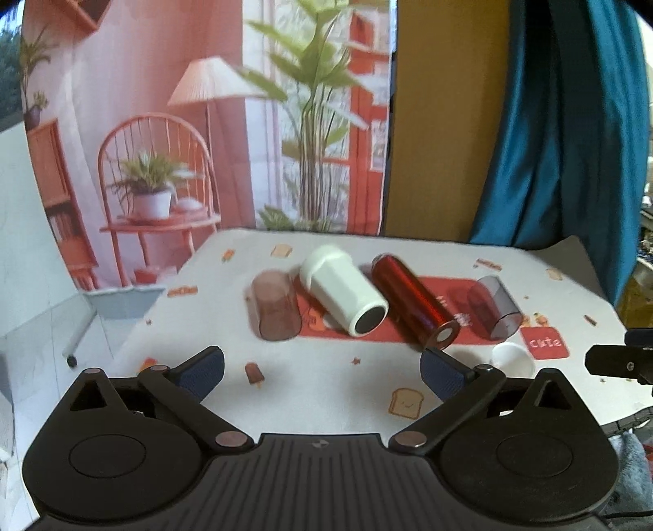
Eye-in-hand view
How far does the camera sit from pixel (538, 361)?
A. 0.201 m
B. 0.390 m
B.
Is pixel (547, 210) nearer the camera than pixel (538, 384), or is it the reverse?
A. pixel (547, 210)
B. pixel (538, 384)
B.
Compute the depth of pixel (389, 78) in camera coordinates.
A. 0.689 m
B. 0.483 m
A.
Find out if pixel (143, 106) is farther than 2 m from the camera
A. Yes
B. No
B.
How far is pixel (528, 340) from me, looking through this camera?
A. 0.429 m
B. 0.937 m
C. 0.196 m
A.
